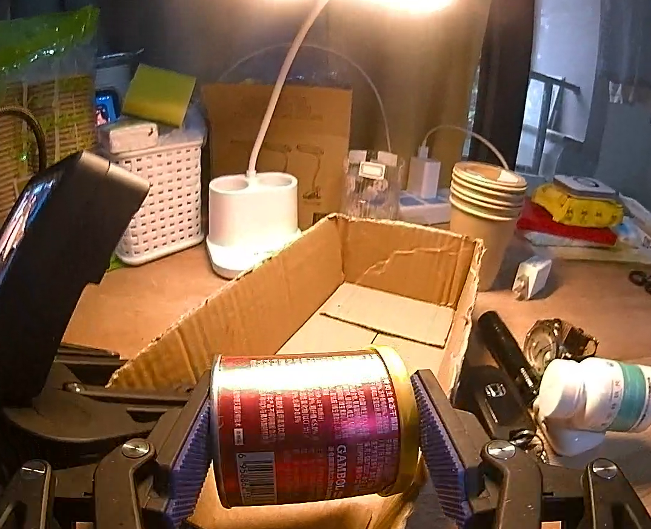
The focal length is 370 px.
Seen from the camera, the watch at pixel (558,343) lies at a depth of 22.3 centimeters.
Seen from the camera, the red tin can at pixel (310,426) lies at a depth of 9.6 centimeters.
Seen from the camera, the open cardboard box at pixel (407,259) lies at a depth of 30.7 centimeters.
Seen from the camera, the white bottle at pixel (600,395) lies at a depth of 15.3 centimeters.
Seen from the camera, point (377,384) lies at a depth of 10.6 centimeters.
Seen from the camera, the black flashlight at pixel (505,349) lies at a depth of 24.8 centimeters.
